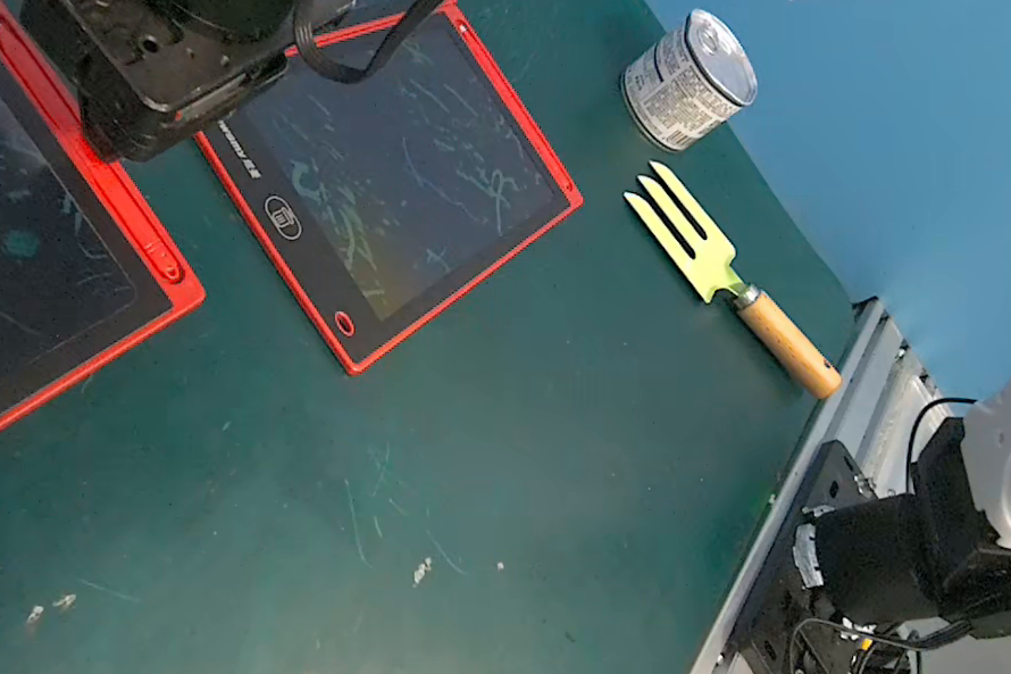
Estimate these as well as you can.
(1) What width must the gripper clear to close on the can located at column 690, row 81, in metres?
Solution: 0.088m
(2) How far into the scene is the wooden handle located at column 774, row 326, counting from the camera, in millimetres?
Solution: 508mm
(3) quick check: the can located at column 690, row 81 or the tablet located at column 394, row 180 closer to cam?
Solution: the tablet
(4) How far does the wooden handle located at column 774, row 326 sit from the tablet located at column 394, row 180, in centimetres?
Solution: 29.1cm
